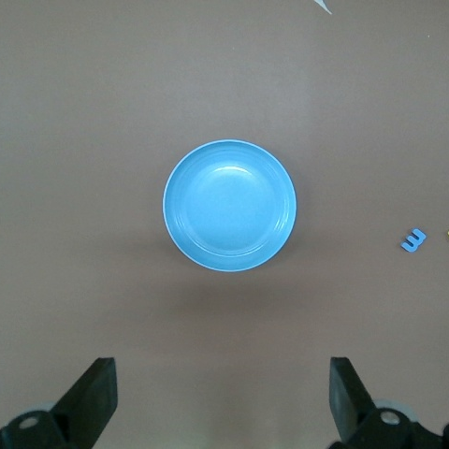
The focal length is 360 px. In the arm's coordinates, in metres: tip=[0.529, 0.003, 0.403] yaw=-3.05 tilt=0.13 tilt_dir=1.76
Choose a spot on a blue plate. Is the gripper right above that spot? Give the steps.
Blue plate: pixel (230, 196)
Going straight down, the gripper lands at: (236, 212)
Gap right in the picture ≈ -0.009 m
Gap up in the picture ≈ 0.024 m
Picture right, in the arm's axes = (cos(yaw), sin(yaw)) = (cos(-3.05), sin(-3.05)) = (-0.996, -0.091)
Picture up, in the arm's axes = (-sin(yaw), cos(yaw)) = (0.091, -0.996)
Move = gap right × picture right + gap up × picture up = -0.009 × (-0.996, -0.091) + 0.024 × (0.091, -0.996) = (0.011, -0.023) m
Target = tip + move = (0.529, 0.003) + (0.011, -0.023) = (0.540, -0.020) m
Length of the move = √(0.011² + (-0.023)²) = 0.025 m
Lined up (within 0.02 m)? 0.025 ≥ 0.02, so no
